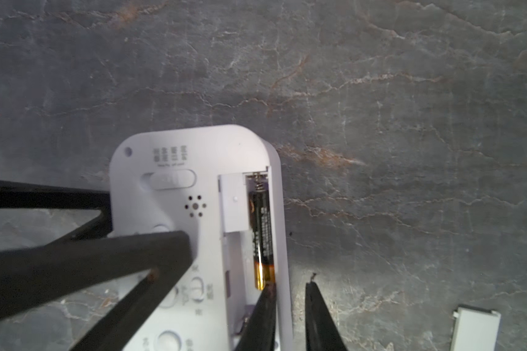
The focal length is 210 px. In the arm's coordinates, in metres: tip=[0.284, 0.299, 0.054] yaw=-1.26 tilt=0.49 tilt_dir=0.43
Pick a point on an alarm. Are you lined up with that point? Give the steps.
Alarm: at (215, 149)
Where the gripper would land: (289, 296)
Error right in the picture: about -0.031 m
Error up in the picture: about 0.061 m
Picture right, in the arm's axes = (cos(yaw), sin(yaw)) = (cos(-1.26), sin(-1.26)) = (0.306, -0.952)
Picture up, in the arm's axes = (-sin(yaw), cos(yaw)) = (0.952, 0.306)
Move = error right * picture right + error up * picture up = -0.031 * (0.306, -0.952) + 0.061 * (0.952, 0.306) = (0.049, 0.048) m
New position = tip + move = (0.284, 0.299) + (0.049, 0.048) = (0.333, 0.347) m
Distance to move = sqrt(0.049^2 + 0.048^2) = 0.069 m
Lined up (within 0.02 m)? 0.069 >= 0.02, so no
